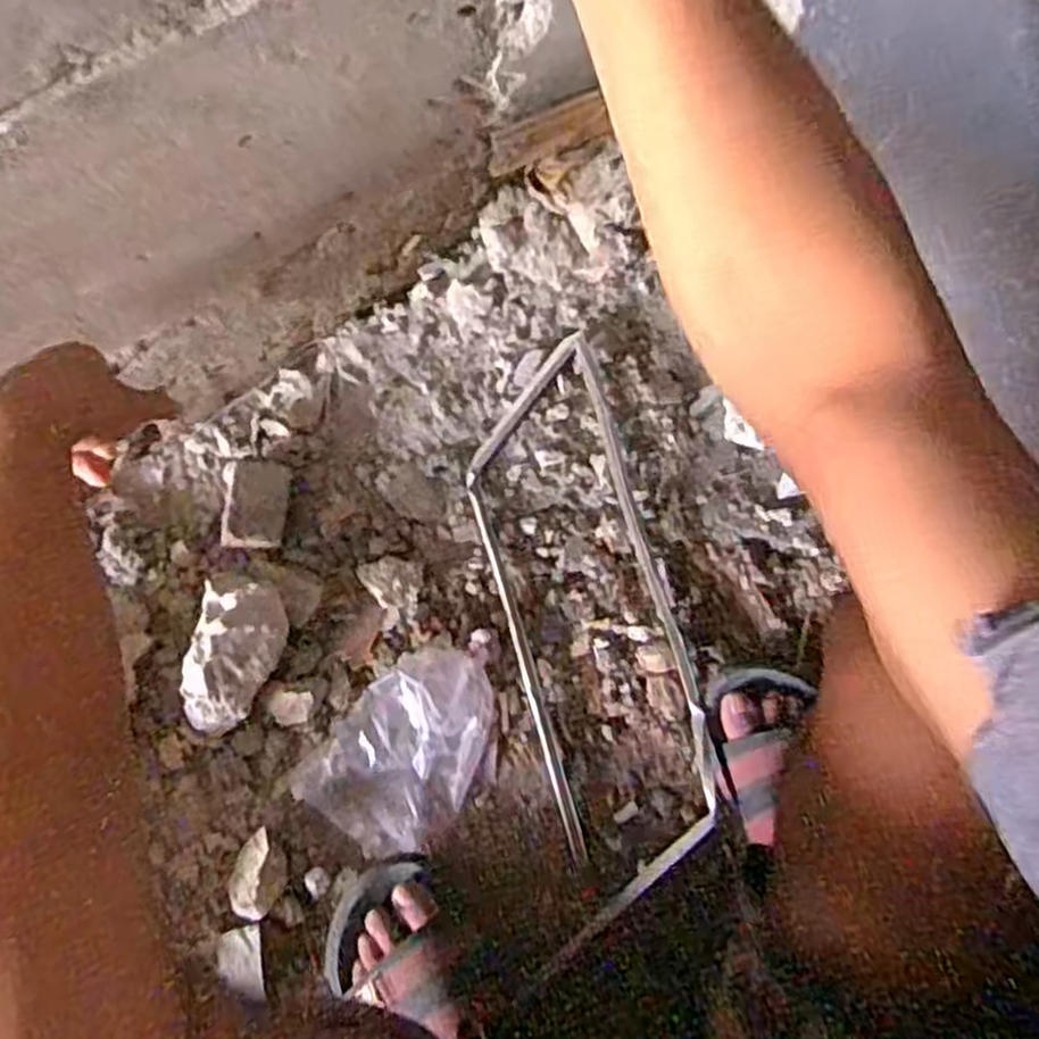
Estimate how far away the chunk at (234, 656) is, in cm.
66.3
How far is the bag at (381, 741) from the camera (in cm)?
68.4
